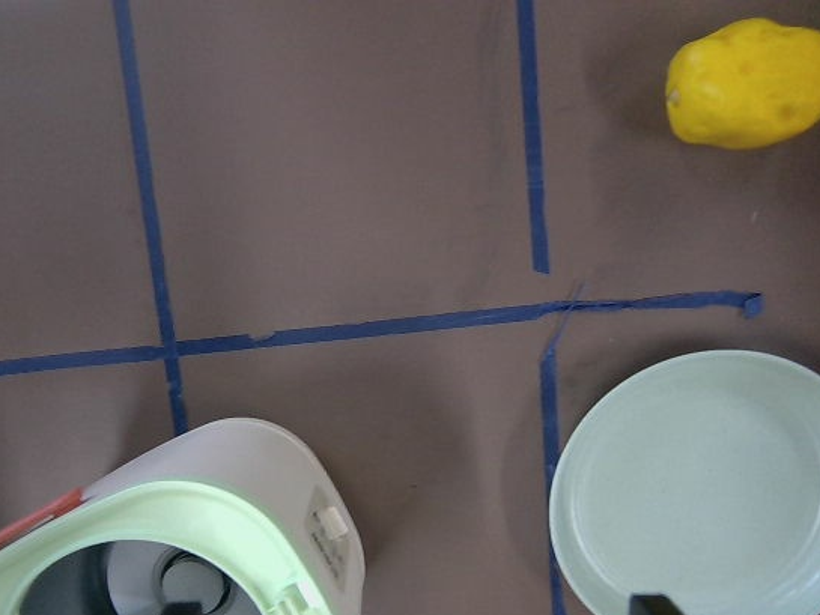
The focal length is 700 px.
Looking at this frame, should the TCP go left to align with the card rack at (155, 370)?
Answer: I can't spot any card rack.
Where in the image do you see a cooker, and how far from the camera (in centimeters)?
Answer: (221, 495), 30.1 cm
